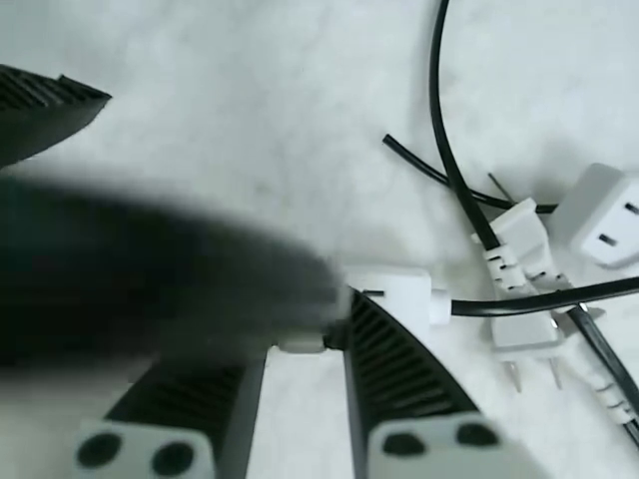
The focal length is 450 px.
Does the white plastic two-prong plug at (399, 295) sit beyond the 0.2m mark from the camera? No.
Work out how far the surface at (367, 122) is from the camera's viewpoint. Around 14.4cm.
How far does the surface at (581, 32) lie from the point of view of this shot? Around 15.0cm.
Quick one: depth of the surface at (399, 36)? Around 14.6cm.
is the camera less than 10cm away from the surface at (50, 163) No.
